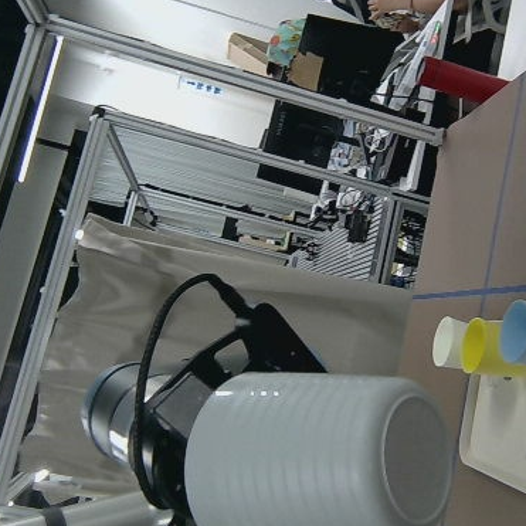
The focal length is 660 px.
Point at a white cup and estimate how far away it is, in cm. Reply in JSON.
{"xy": [305, 462], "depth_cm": 28.2}
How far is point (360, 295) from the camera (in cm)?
204.0
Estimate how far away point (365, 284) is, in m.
2.041
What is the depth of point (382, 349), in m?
2.070
